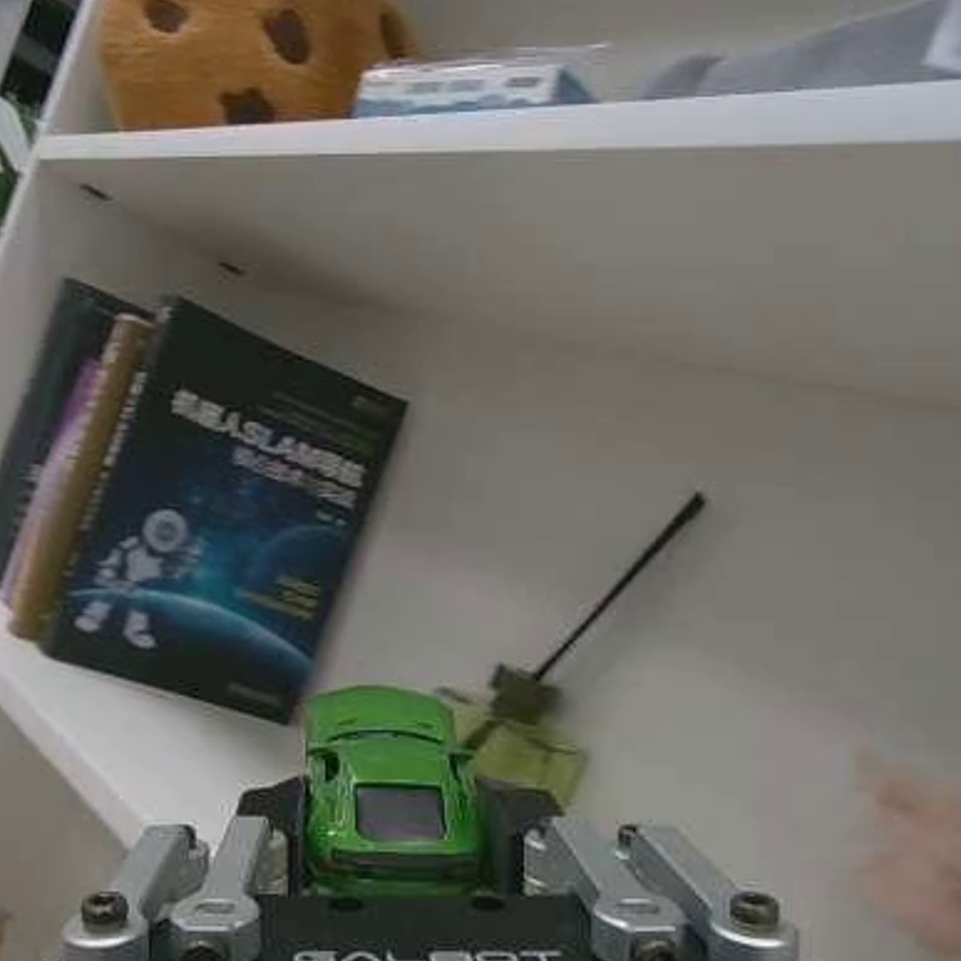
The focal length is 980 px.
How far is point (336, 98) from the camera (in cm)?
21.6
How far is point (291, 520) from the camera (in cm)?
22.5
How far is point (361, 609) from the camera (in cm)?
23.1
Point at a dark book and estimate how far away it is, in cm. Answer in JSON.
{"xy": [244, 463], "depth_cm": 21.6}
